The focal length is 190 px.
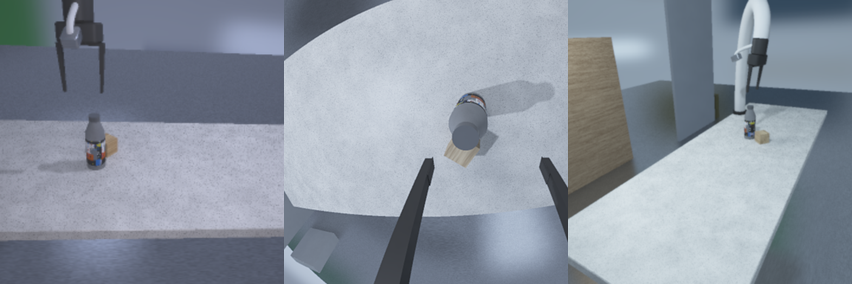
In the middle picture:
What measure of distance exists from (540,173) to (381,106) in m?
0.370

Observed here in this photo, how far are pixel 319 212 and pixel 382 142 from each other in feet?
6.678

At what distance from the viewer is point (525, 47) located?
10.57 inches

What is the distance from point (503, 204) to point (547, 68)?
320 millimetres

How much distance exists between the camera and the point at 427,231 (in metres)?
1.509

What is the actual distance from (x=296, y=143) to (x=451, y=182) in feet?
1.622

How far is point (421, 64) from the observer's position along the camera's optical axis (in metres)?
0.333

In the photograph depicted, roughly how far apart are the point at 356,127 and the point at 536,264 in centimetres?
209.0

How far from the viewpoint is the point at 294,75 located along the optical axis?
1.391 feet

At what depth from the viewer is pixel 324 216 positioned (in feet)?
6.199

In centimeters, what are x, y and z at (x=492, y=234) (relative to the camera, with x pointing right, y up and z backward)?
(51.1, -75.8, -135.3)

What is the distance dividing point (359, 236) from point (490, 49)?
214.7 centimetres

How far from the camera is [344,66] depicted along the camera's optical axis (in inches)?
14.76

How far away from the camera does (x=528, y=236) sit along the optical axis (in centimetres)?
128.5

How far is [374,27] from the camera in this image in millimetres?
326

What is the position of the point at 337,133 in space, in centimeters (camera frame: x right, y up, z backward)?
(-22.5, 2.3, -45.1)

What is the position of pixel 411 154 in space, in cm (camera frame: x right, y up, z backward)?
(-3.1, -2.8, -41.6)

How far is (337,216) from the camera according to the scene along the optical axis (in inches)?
70.62
